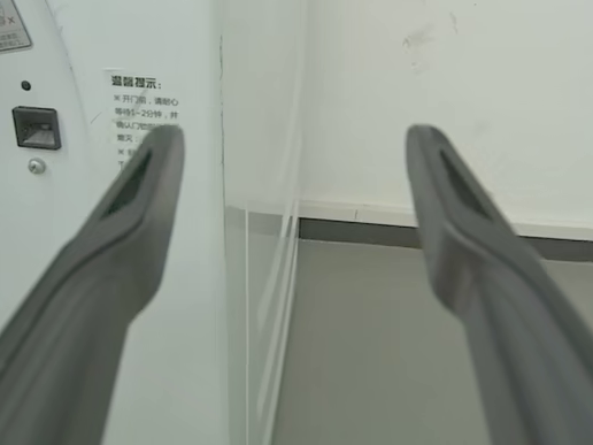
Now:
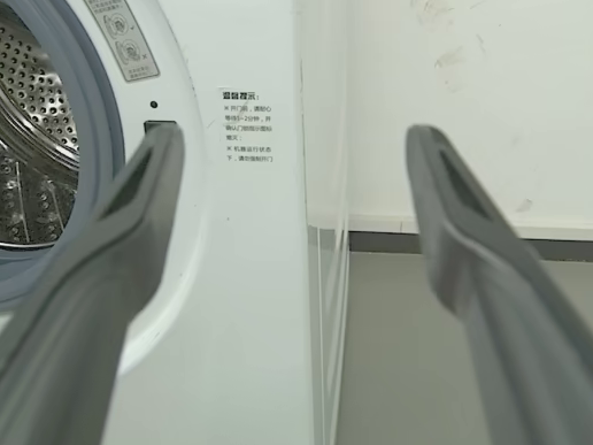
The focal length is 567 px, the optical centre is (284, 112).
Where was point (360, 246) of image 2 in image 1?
[310, 234]
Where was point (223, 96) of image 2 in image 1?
[112, 81]
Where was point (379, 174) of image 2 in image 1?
[338, 159]
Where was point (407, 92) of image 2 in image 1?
[372, 71]
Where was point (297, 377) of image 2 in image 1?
[210, 429]
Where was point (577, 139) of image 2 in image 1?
[548, 131]
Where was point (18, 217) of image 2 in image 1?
out of view
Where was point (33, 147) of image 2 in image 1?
out of view
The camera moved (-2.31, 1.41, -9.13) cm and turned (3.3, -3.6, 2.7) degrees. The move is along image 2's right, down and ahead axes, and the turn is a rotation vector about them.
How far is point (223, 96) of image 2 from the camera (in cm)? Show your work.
In image 1: (112, 81)
Lens distortion: small
Without the rotation = (112, 81) rotated by (-3.3, 3.6, -2.7) degrees = (150, 121)
Disparity in x = 150 − 223 = -73 px
Pixels from centre = 150 − 284 = -134 px
Depth = (focal length × move right − pixels from centre × move ahead) / disparity = (567 × (-2.31) − (-134) × (-9.13)) / (-73) = (-1309.77 − 1223.42) / (-73) = -2533.19 / (-73) = 34.7 cm
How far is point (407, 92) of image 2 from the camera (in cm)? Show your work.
In image 1: (372, 71)
Lens distortion: small
Without the rotation = (372, 71) rotated by (-3.3, 3.6, -2.7) degrees = (407, 98)
Disparity in y = 98 − 92 = 6 px, too small to triangulate
Estimated depth ≈ 97.6 cm
